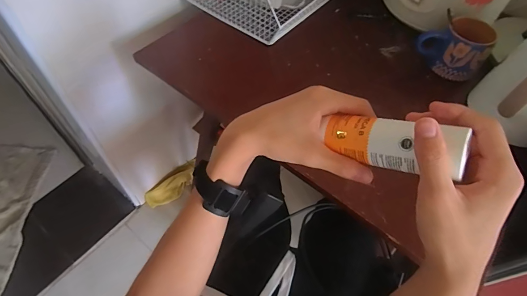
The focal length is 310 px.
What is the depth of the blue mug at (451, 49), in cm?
58.4
